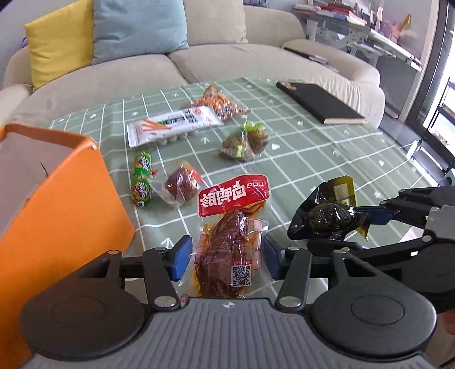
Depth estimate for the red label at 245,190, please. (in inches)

6.3in from the camera.

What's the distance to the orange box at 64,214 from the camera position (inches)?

The camera is 3.9in from the orange box at 64,214.

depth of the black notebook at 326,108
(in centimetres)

It's roughly 41.2cm from the lens.

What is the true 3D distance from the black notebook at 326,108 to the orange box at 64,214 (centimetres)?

The distance is about 48.6cm.

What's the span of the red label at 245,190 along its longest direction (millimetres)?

60mm, roughly.

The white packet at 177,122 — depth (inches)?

Around 11.5in.

